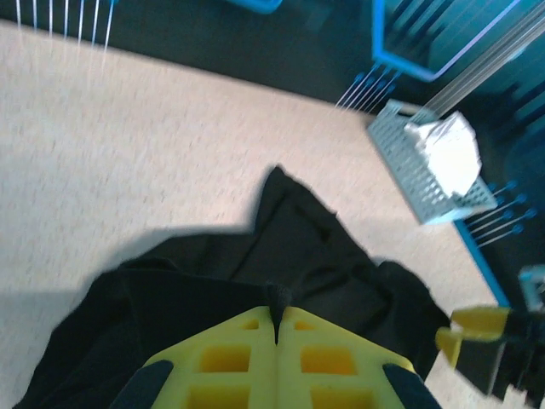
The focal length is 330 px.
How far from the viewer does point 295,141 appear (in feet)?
2.093

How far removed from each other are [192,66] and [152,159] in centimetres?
23.6

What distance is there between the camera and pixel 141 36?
0.525 meters

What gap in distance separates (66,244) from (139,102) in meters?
0.246

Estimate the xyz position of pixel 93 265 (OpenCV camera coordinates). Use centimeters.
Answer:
(-19.0, 6.5, 34.8)

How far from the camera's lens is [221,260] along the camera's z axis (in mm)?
397

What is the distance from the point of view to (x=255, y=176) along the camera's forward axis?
1.757 ft

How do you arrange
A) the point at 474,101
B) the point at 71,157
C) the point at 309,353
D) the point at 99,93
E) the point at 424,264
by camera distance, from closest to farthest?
the point at 309,353, the point at 71,157, the point at 99,93, the point at 424,264, the point at 474,101

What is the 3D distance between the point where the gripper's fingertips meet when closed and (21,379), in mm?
301

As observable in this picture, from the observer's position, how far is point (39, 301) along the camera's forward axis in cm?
30.9

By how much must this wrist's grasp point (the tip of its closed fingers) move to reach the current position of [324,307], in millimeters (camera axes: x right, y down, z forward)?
(67, 101, 340)

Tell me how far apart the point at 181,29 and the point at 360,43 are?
34.8cm

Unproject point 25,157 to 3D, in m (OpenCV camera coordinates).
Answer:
(-0.280, -0.053, 0.371)

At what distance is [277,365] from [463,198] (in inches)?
34.01

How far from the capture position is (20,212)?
0.340m

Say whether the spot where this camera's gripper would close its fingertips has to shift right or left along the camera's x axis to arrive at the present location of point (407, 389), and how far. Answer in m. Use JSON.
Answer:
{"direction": "right", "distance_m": 0.021}

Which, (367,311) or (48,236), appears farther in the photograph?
(367,311)

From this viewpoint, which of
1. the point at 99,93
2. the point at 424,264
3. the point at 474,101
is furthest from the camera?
the point at 474,101

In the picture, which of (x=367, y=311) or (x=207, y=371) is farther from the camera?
(x=367, y=311)

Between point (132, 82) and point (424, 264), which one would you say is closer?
point (132, 82)

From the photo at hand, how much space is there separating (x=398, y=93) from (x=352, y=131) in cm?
17.3

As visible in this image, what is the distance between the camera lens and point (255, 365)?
0.206 ft

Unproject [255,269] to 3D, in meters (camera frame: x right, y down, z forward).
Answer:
(-0.022, 0.081, 0.412)

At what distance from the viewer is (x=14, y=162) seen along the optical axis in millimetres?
362

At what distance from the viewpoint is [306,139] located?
661mm

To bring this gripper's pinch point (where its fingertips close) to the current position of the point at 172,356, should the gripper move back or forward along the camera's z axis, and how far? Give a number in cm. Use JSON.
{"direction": "back", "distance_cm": 2.8}

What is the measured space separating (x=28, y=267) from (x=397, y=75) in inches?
30.49
